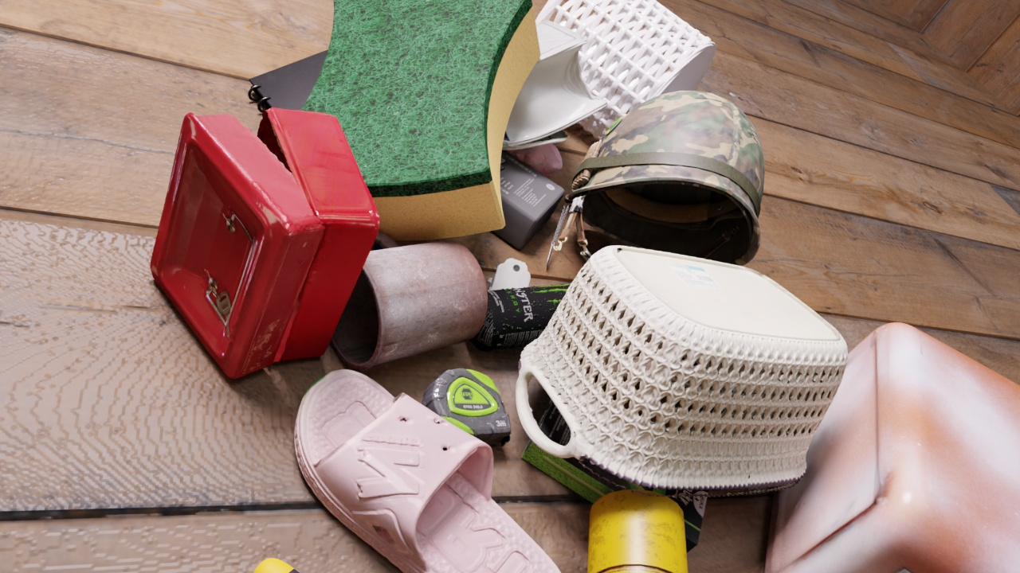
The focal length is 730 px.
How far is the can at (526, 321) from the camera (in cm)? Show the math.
Opposite edges: (472, 342), (568, 285)
Physical span ≈ 10.1 cm
Apparent span = sqrt((568 - 472)^2 + (342 - 285)^2) = 112 px
Depth = focal length * physical span / apparent span = 730 * 10.1 / 112 = 65.8 cm
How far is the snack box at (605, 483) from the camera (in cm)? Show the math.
Opposite edges: (530, 442), (697, 543)
Physical span ≈ 16.0 cm
Apparent span = sqrt((697 - 530)^2 + (543 - 442)^2) = 195 px
Depth = focal length * physical span / apparent span = 730 * 16.0 / 195 = 59.9 cm
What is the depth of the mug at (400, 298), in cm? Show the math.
Opposite edges: (343, 310), (487, 309)
Physical span ≈ 11.6 cm
Apparent span = sqrt((487 - 343)^2 + (310 - 309)^2) = 144 px
Depth = focal length * physical span / apparent span = 730 * 11.6 / 144 = 58.8 cm
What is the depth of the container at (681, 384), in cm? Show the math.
Opposite edges: (518, 370), (844, 370)
Physical span ≈ 26.1 cm
Apparent span = 844 - 518 = 326 px
Depth = focal length * physical span / apparent span = 730 * 26.1 / 326 = 58.4 cm
